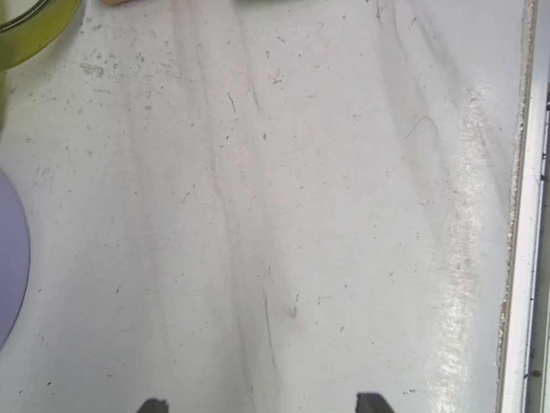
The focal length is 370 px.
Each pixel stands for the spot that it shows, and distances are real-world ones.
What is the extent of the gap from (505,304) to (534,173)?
69mm

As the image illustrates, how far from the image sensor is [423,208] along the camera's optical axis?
215mm

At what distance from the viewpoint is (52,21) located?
8.30 inches

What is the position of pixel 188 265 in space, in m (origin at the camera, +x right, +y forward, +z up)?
(-0.052, 0.218, -0.033)

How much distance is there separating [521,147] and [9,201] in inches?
11.89

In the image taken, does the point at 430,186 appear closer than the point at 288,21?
Yes

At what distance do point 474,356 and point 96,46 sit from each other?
0.946 ft

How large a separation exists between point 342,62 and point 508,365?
179 millimetres

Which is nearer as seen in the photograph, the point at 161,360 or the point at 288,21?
the point at 161,360

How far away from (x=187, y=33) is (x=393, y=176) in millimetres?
156

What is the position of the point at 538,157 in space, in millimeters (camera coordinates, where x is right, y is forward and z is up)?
(143, 216, 26)

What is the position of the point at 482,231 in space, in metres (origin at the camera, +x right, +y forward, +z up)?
(0.111, 0.212, -0.012)

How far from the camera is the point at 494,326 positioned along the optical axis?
20.4 cm

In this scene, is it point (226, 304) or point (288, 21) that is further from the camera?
point (288, 21)

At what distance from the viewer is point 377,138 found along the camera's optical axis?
223 millimetres

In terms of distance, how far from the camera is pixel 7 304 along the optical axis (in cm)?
21.0

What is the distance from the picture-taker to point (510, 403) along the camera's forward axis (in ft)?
0.652

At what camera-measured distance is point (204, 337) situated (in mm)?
212

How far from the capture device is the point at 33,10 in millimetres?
200

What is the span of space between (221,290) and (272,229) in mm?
45

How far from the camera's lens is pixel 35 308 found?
22.1 cm
